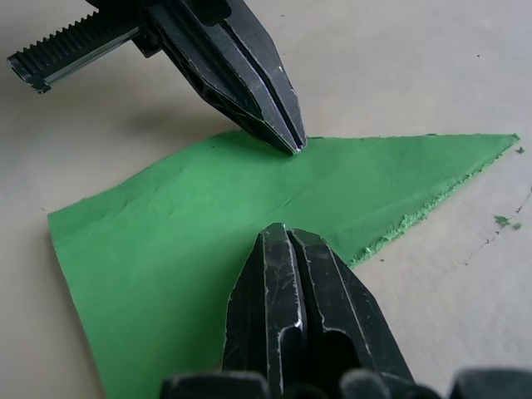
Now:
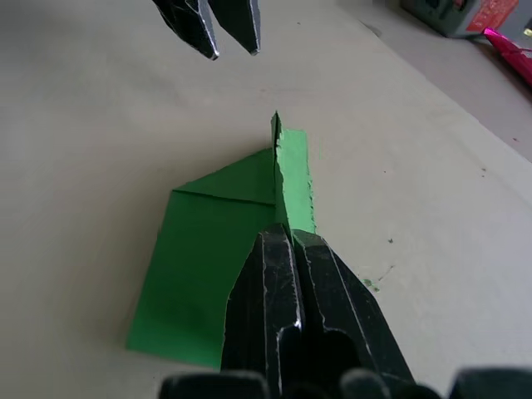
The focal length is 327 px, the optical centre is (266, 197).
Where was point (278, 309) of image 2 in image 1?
on the gripper
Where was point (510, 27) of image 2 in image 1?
out of view
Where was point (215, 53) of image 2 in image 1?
moved
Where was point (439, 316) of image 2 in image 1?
out of view
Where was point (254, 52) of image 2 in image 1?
moved
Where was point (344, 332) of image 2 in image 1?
on the gripper
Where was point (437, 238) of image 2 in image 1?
out of view
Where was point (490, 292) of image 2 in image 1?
out of view
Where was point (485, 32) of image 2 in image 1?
out of view
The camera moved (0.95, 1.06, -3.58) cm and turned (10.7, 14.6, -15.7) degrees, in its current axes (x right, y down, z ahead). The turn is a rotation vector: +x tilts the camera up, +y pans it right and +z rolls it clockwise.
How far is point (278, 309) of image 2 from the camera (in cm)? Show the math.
In image 1: it moves with the camera, so can't triangulate
Depth by eye: about 6.0 cm
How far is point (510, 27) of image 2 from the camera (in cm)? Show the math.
In image 1: out of view, so can't triangulate
Depth by eye: about 42.3 cm
